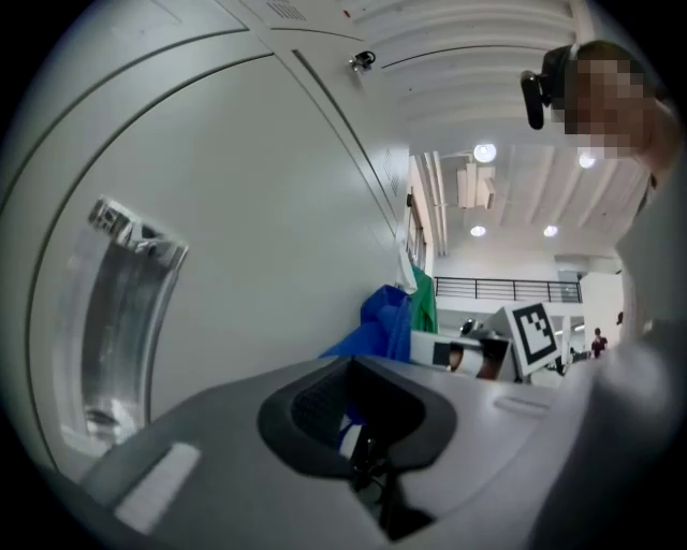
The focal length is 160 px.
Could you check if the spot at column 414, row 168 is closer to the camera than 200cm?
No.
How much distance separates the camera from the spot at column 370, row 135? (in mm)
From the viewpoint of this photo, the spot at column 370, row 135 is 175mm away.
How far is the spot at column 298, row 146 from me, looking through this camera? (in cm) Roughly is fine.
In camera coordinates, the spot at column 298, row 146 has a depth of 9cm.
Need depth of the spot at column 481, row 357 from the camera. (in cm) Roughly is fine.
From the viewpoint of this photo, the spot at column 481, row 357 is 11cm away.
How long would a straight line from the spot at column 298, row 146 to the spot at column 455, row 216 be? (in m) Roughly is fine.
In the real scene, the spot at column 298, row 146 and the spot at column 455, row 216 are separated by 5.96m, point to point.
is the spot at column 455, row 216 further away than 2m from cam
Yes.
